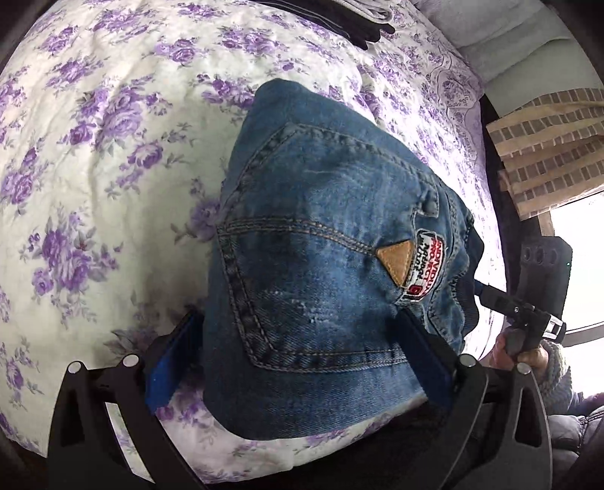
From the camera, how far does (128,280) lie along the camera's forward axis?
0.298 feet

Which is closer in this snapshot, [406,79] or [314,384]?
[314,384]

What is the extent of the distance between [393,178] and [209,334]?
0.112 metres

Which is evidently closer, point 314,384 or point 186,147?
point 314,384

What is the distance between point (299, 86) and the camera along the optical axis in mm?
106

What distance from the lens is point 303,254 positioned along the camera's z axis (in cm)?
8.0

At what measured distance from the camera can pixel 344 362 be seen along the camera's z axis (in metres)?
0.081

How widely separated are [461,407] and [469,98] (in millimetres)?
841

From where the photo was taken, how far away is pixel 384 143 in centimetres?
11.6

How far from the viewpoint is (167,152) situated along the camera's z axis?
11.1 cm

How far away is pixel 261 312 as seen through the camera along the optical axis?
7.5 cm

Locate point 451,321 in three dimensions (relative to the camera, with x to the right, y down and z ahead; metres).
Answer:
(0.109, 0.053, 0.133)

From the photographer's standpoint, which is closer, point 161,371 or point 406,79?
point 161,371

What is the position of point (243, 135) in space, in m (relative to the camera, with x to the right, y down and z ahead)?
(-0.028, -0.058, 0.107)

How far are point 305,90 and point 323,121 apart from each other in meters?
0.026

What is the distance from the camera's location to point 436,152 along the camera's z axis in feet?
1.080

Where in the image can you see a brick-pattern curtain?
(547, 150)

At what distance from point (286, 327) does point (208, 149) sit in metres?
0.113
